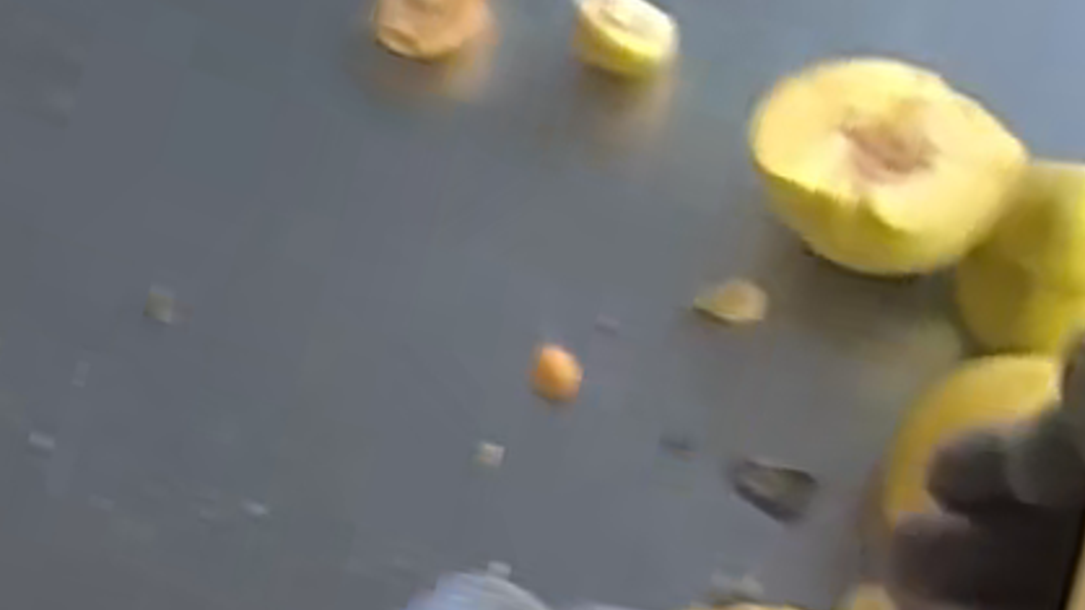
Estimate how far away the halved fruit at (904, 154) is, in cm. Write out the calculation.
Opposite edges: (750, 159), (1028, 159)
Real size ~ 6.9 cm
Apparent size = 1028 - 750 = 278 px
Focal length ~ 1800 px
Depth = focal length * real size / apparent size = 1800 * 6.9 / 278 = 44.7 cm
